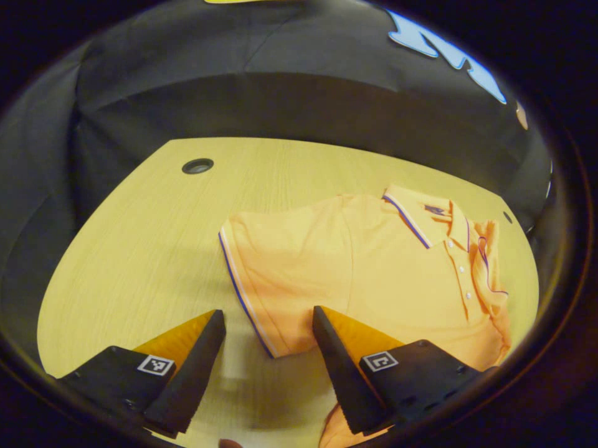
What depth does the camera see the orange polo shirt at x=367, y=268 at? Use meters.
0.192 meters

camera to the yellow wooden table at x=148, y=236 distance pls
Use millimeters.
190 millimeters

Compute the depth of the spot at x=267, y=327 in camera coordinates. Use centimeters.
13.7 centimeters

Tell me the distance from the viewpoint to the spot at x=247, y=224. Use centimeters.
21.6 centimeters

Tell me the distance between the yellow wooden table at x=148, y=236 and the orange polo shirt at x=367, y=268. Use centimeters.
25.4 centimeters

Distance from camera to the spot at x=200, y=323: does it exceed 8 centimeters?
yes

